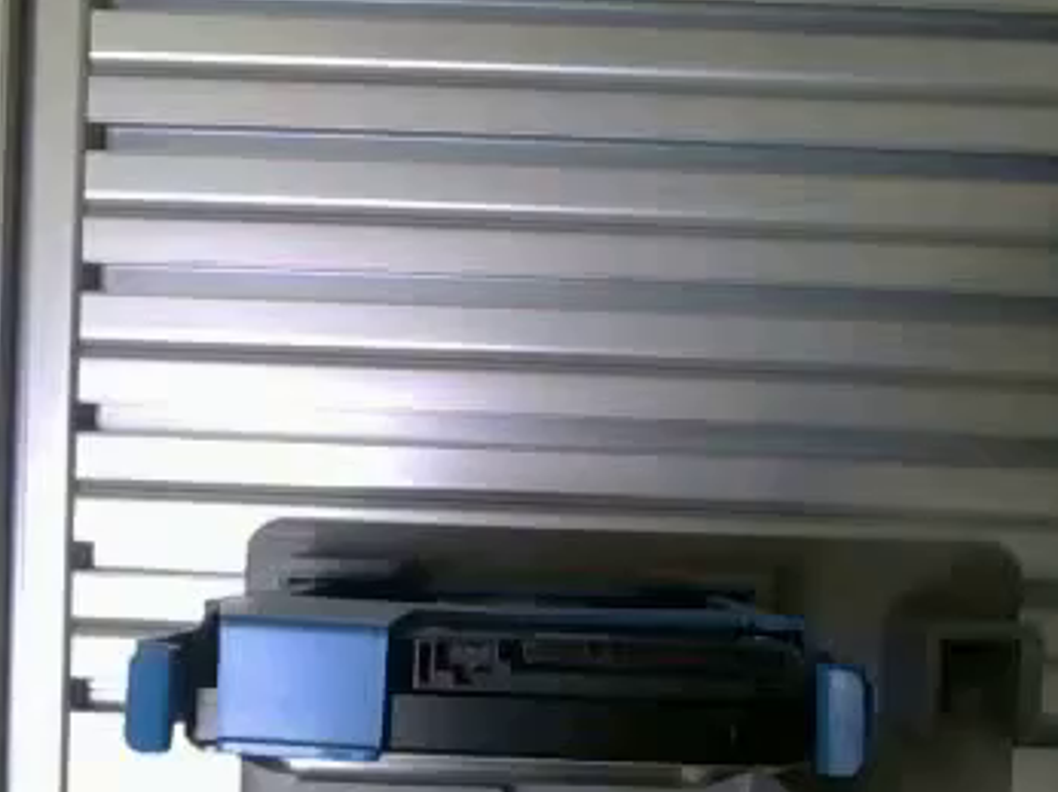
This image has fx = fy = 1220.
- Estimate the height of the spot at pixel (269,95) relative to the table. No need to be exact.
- Measured up from the table, the spot at pixel (269,95) is at 0in.
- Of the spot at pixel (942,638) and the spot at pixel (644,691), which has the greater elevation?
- Of the spot at pixel (942,638) and the spot at pixel (644,691), the spot at pixel (644,691) is higher.
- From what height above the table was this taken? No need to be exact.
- The camera is 13in above the table.
